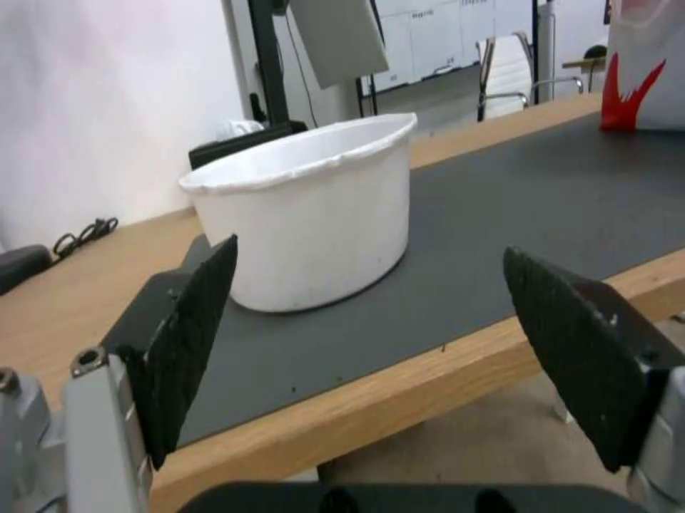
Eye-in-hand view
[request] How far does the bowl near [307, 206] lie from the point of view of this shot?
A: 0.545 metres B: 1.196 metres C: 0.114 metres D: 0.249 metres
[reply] D
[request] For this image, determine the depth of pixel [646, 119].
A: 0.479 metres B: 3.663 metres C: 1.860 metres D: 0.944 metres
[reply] A
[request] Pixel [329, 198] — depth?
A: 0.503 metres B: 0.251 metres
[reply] B
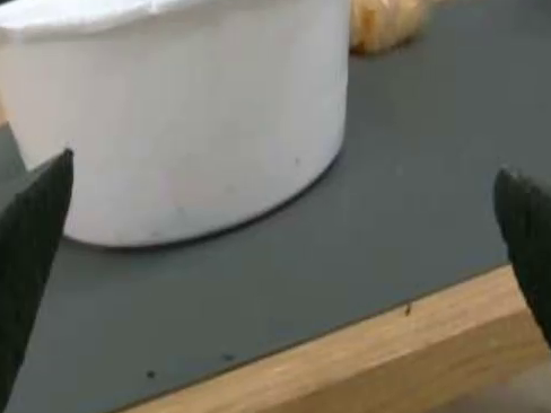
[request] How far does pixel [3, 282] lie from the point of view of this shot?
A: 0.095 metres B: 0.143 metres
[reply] A
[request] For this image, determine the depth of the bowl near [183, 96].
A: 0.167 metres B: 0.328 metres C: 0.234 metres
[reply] C
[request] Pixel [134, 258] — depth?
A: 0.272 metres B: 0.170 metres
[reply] A
